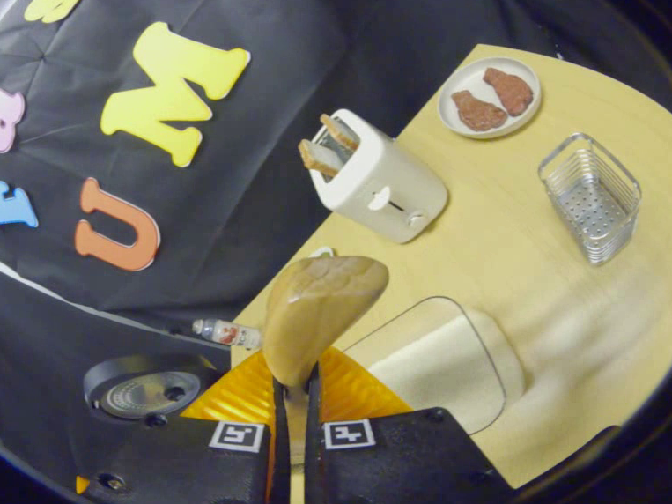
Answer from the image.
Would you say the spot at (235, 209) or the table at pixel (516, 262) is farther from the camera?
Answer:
the spot at (235, 209)
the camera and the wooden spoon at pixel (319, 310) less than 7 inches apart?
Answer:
yes
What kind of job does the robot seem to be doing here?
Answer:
Handling a wooden utensil in a kitchen-like setup
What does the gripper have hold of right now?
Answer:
A wooden spoon or spatula
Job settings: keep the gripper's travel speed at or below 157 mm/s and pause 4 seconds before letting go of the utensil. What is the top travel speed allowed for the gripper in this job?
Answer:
157 mm/s
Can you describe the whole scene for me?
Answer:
A gripper with black and orange parts holds a wooden utensil over a pale wooden table. On the table are a white toaster with two slices of bread, a plate with two brown pieces that look like meat, a metal wire basket and a pale container. Dark fabric with colourful letters, including a yellow M and an orange U, is off to the left.
